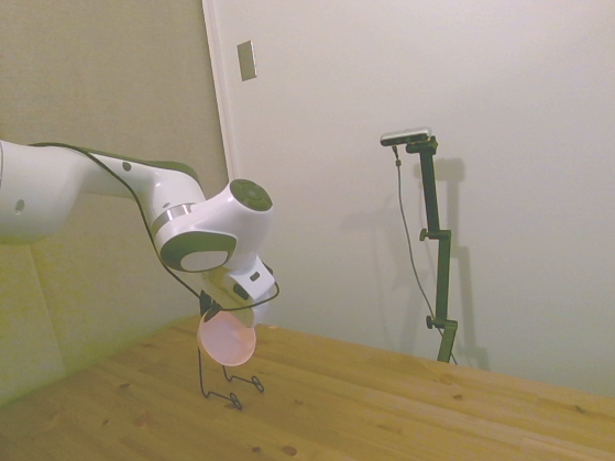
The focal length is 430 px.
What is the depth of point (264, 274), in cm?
73.3
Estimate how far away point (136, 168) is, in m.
0.617
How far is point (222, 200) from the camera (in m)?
0.607
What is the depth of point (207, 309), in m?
0.842
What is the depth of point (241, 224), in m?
0.617
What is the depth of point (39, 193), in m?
0.445
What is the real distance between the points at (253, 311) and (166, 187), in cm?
25.0
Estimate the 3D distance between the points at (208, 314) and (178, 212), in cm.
29.9
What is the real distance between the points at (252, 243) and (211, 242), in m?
0.075
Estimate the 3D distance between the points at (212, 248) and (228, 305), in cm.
19.7
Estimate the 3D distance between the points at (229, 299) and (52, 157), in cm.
37.7
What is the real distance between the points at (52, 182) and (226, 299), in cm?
38.0
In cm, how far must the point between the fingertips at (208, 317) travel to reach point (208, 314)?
3.2
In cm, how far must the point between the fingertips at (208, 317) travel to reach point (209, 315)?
3.2
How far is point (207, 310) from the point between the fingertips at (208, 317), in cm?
3.6
